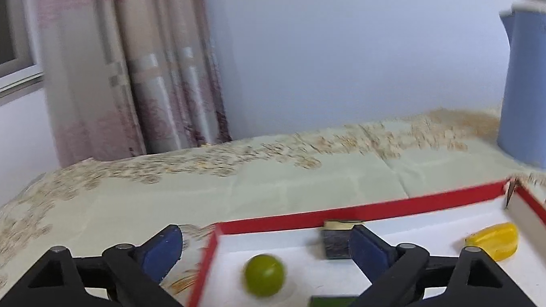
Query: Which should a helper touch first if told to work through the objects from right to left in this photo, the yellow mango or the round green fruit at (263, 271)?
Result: the yellow mango
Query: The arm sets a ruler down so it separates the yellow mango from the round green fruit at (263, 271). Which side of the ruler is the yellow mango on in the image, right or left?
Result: right
